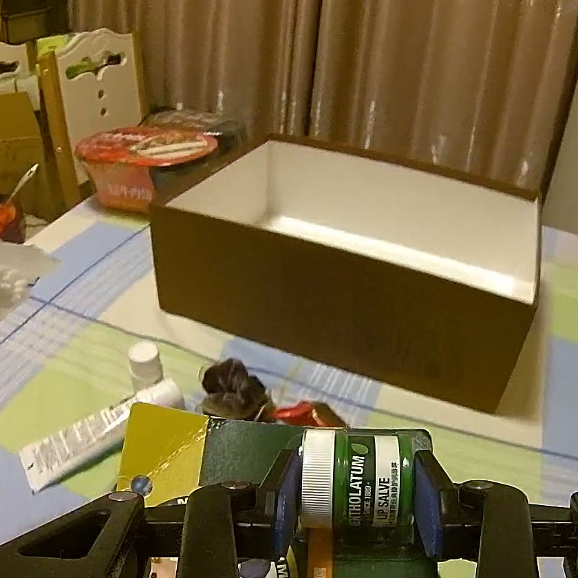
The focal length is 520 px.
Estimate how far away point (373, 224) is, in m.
0.629
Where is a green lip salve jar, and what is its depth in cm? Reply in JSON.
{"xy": [356, 476], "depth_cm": 13.0}
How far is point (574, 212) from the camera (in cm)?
105.8
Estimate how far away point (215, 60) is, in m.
1.533
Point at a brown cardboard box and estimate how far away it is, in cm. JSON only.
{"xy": [398, 271], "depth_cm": 37.8}
